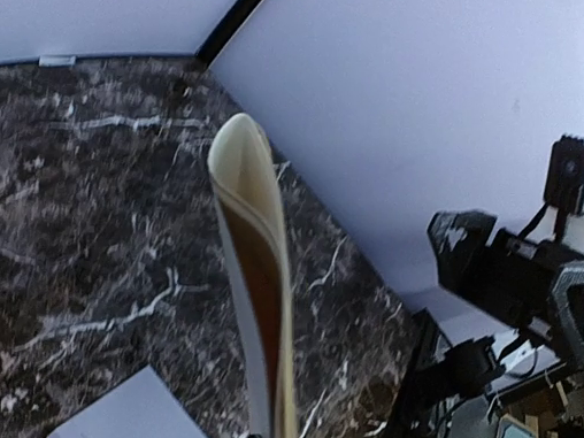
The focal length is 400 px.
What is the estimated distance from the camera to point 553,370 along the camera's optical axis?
0.68m

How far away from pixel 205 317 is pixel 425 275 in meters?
0.52

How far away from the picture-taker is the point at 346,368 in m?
0.52

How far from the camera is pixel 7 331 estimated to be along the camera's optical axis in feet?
0.83

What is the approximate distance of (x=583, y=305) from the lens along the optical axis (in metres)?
0.19

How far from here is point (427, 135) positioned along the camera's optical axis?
2.263 feet

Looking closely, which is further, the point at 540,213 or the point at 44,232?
the point at 540,213

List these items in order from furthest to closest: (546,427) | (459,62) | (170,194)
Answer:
1. (546,427)
2. (459,62)
3. (170,194)

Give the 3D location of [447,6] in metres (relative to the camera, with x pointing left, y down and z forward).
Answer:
(-0.282, -0.378, 0.599)

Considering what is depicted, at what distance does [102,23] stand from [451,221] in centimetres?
55.9

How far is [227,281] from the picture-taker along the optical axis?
46.1cm

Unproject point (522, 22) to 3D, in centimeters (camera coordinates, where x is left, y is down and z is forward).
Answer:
(-40.3, -34.1, 54.9)

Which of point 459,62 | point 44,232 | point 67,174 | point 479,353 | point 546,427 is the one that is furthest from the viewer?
point 546,427

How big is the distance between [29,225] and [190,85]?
0.44m

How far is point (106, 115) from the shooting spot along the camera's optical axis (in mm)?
479

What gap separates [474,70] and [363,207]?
34.1 centimetres

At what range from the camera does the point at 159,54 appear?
0.67 meters

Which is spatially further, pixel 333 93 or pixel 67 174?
pixel 333 93

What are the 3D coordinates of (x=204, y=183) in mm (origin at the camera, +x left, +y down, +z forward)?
(121, -50, 537)

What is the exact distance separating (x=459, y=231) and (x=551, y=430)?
12.642 feet

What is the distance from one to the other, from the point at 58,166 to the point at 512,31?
0.72 metres

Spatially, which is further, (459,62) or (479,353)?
(459,62)

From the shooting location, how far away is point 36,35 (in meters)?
0.42
